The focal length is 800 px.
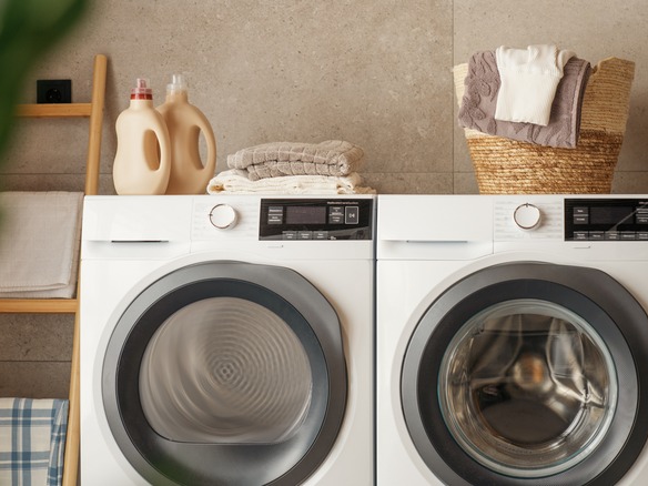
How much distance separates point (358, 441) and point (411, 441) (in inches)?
4.5

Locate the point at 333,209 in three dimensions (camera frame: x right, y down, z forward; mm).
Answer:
(22, -76, 1813)

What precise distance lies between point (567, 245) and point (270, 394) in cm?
73

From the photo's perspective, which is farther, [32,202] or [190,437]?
[32,202]

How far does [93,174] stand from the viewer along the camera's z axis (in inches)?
96.0

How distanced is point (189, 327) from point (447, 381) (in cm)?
58

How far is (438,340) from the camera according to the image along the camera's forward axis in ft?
5.57

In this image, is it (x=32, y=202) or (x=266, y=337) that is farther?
(x=32, y=202)

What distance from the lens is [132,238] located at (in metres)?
1.84

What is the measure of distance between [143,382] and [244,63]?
1.14 metres

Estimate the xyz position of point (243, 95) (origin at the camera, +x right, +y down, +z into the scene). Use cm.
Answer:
(-25, -46, 252)

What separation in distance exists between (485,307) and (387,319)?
21cm

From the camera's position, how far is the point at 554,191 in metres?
1.87

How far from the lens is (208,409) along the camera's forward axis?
5.97 ft

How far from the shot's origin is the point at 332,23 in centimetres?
249

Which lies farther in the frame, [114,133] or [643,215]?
[114,133]

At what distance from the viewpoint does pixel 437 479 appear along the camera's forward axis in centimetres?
172

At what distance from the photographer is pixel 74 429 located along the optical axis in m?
2.33

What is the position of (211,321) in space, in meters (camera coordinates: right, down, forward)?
(-0.25, 0.17, 1.80)

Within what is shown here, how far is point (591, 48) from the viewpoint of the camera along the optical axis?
93.3 inches

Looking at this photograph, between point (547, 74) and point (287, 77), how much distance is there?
965 millimetres
